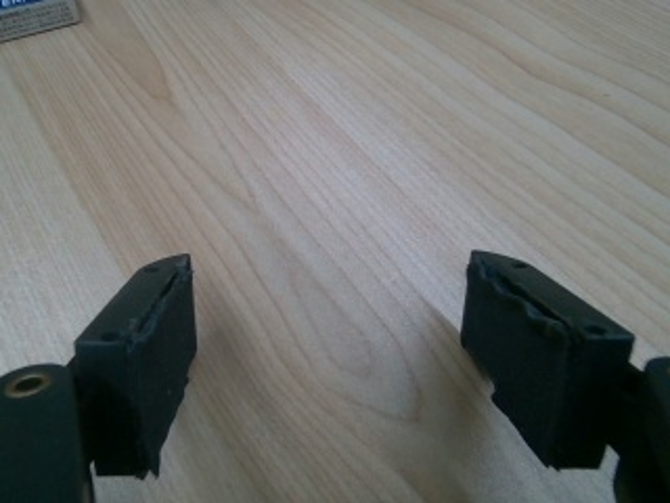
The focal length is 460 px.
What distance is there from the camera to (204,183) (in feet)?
0.415

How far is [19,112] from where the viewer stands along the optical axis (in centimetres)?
13.5

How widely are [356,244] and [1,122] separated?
117 millimetres

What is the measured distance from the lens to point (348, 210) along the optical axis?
0.126 m

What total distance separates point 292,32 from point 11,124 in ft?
0.326

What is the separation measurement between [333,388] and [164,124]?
94 mm

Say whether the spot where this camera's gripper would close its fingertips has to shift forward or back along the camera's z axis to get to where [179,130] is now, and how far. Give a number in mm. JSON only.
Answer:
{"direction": "forward", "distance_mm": 23}

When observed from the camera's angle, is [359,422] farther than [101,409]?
Yes

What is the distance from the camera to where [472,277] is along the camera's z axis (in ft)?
0.294

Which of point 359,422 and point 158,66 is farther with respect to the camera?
point 158,66

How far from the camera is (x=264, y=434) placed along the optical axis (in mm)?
95

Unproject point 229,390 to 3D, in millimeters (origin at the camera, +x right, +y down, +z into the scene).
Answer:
(-23, 31, 98)

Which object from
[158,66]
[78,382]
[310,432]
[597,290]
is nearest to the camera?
[78,382]

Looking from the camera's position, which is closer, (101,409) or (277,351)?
(101,409)

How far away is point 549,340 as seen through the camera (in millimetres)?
69

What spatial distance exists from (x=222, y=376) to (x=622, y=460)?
0.239 ft

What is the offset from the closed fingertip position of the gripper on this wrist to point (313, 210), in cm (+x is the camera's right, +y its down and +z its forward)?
(-0.4, -1.8, 1.2)

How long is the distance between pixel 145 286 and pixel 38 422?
0.092ft

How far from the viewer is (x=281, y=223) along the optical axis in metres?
0.122

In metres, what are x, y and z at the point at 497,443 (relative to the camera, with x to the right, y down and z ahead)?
(0.034, 0.040, 0.098)

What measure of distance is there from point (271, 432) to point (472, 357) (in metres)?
0.048

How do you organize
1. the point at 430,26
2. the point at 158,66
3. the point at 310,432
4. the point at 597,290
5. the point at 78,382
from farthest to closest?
1. the point at 430,26
2. the point at 158,66
3. the point at 597,290
4. the point at 310,432
5. the point at 78,382

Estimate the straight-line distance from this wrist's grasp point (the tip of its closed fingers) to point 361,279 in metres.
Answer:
0.009

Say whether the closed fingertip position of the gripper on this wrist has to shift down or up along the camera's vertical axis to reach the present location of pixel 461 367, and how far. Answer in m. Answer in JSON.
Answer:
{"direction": "down", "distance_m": 0.020}

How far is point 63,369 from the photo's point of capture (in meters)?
0.058

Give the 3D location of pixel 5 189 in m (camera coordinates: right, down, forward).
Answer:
(-0.093, -0.018, 0.120)

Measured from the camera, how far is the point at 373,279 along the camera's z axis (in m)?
0.115
